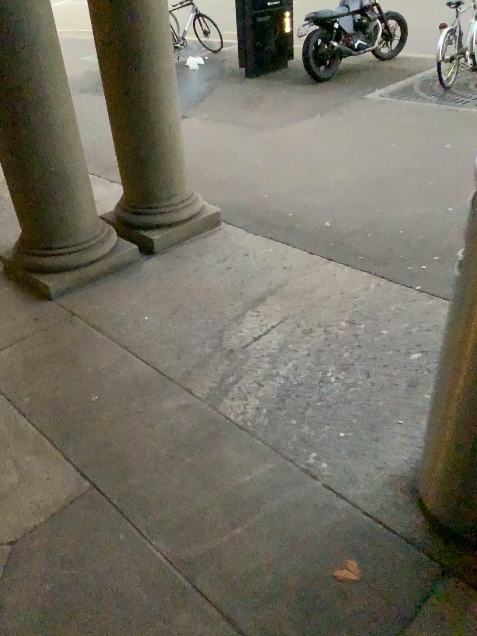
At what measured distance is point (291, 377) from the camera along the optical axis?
7.14 feet

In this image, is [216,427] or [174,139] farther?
[174,139]

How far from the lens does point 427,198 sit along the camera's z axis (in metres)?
3.72

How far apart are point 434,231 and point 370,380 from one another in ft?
5.10

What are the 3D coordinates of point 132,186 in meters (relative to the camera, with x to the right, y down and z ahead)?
(-0.64, -0.76, 3.20)

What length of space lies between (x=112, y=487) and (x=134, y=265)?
1.60m

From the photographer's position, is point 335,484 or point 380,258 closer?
point 335,484

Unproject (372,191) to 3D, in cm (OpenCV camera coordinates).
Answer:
(100, -88, 389)

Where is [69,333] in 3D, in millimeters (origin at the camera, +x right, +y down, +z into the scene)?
(-806, 105, 2539)

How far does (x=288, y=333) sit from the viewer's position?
2.45 m

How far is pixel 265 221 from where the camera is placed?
3549 mm

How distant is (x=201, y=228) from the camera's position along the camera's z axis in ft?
11.2

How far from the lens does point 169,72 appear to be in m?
2.95

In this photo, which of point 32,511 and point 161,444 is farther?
point 161,444

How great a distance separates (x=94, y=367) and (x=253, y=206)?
1932 mm

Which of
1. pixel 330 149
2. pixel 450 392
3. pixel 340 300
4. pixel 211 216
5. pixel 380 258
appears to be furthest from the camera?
pixel 330 149

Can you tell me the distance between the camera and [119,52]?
276 cm

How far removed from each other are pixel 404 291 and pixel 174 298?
1.20m

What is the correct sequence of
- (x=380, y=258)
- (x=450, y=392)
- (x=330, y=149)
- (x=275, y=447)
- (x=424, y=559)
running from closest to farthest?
(x=450, y=392) → (x=424, y=559) → (x=275, y=447) → (x=380, y=258) → (x=330, y=149)

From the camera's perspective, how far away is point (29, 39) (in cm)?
237

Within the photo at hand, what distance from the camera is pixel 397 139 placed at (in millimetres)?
4988

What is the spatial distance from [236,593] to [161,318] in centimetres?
143

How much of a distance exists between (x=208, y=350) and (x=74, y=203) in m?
1.12
